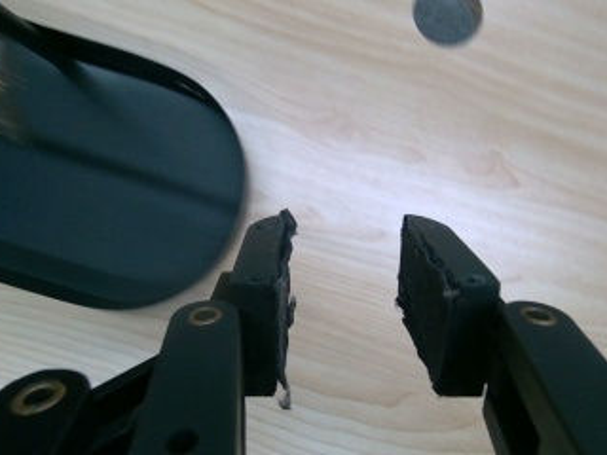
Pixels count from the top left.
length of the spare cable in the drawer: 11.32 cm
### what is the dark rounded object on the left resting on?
the pale wood-grain surface

### Say the depth of pixel column 448, row 152. Give it in millimetres.
282 mm.

### From the camera, how far is pixel column 27, row 19? Give it in millimetres.
279 mm.

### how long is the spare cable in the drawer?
the spare cable in the drawer is 11.32 cm long.

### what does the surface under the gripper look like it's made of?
it looks like light-coloured wood or a wood-look laminate.

### Find the real distance, not the image one, between the tray at column 73, row 190 and pixel column 73, row 287. Give it in millimetres.
63 mm.

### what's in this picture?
a black robot gripper with worn, ragged pads is open over a pale wood-grain surface, with a dark rounded tray-like object at the left and a grey round spot near the top.

### how much further back is the tray at column 73, row 190 compared to pixel column 95, row 431
Give it in millimetres.
212 mm.

